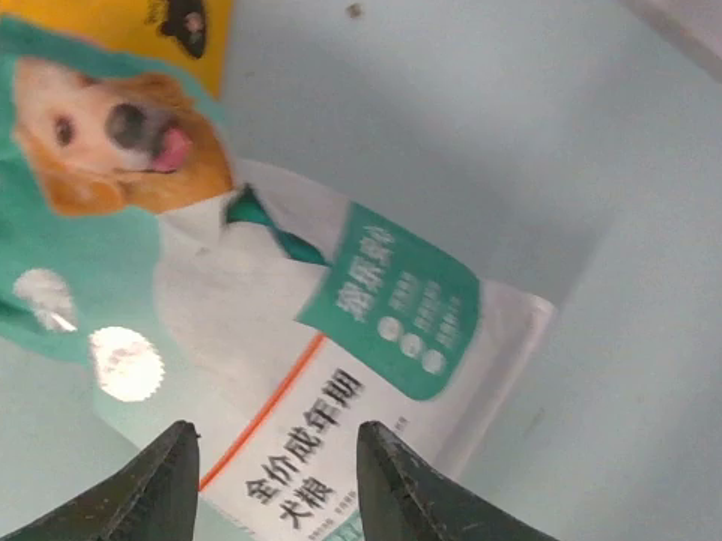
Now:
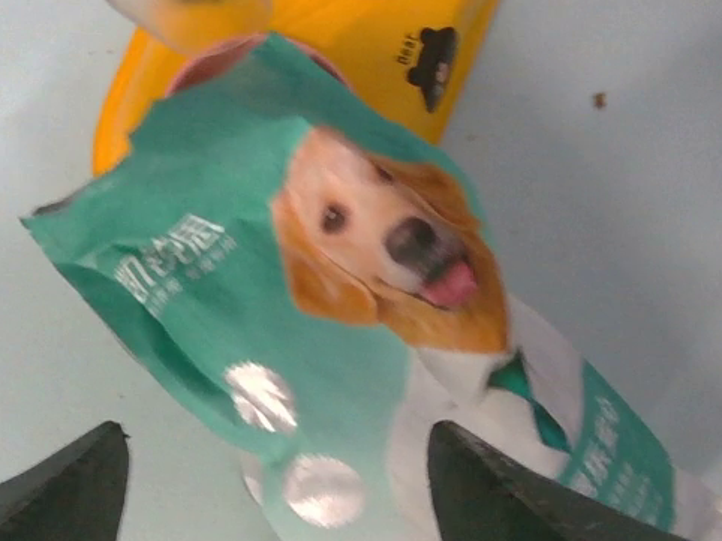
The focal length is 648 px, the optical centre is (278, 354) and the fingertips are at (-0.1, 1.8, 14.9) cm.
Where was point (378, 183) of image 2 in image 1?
[84, 86]
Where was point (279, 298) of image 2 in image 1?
[39, 211]
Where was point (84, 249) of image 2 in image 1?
out of view
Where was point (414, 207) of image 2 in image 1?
[122, 98]
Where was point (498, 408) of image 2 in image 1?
[242, 240]
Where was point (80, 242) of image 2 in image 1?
out of view
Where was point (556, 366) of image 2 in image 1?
[310, 204]
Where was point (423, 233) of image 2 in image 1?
[133, 114]
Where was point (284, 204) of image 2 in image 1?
[26, 135]
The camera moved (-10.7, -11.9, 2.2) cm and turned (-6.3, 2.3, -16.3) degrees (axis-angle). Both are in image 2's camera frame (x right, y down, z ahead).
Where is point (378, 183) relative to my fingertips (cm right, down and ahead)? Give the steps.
In image 1: (84, 86)
Lens distortion: small
With the camera's turn undone = (84, 86) rotated by (6.3, -2.3, 16.3) degrees = (143, -56)
Disparity in y = -56 − 183 = -239 px
Pixels from centre = -56 − 354 = -410 px
Depth = (focal length × move down − pixels from centre × move ahead) ÷ disparity = (648 × (-11.9) − (-410) × 2.2) ÷ (-239) = (-7711.2 − (-902)) ÷ (-239) = -6809.2 ÷ (-239) = 28.5 cm
Right of the camera = (x − centre x) × depth ÷ focal length = (378 − 278) × 28.5 ÷ 648 = 4.4 cm
Down from the camera = (y − centre y) × depth ÷ focal length = (183 − 354) × 28.5 ÷ 648 = -7.5 cm
From the fingertips = (right, down, depth) − fingertips = (4.4, -7.5, 28.5) − (-0.1, 1.8, 14.9) = (4.5, -9.3, 13.6) cm
Would closing now pinch that exact spot? no
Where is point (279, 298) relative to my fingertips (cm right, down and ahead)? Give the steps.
In image 1: (39, 211)
Lens distortion: small
With the camera's turn undone = (39, 211) rotated by (6.3, -2.3, 16.3) degrees = (63, 63)
Disparity in y = 63 − 298 = -235 px
Pixels from centre = 63 − 354 = -291 px
Depth = (focal length × move down − pixels from centre × move ahead) ÷ disparity = (648 × (-11.9) − (-291) × 2.2) ÷ (-235) = (-7711.2 − (-640.2)) ÷ (-235) = -7071 ÷ (-235) = 30.1 cm
Right of the camera = (x − centre x) × depth ÷ focal length = (279 − 278) × 30.1 ÷ 648 = 0.0 cm
Down from the camera = (y − centre y) × depth ÷ focal length = (298 − 354) × 30.1 ÷ 648 = -2.6 cm
From the fingertips = (right, down, depth) − fingertips = (0.0, -2.6, 30.1) − (-0.1, 1.8, 14.9) = (0.1, -4.4, 15.2) cm
Would closing now pinch that exact spot? no
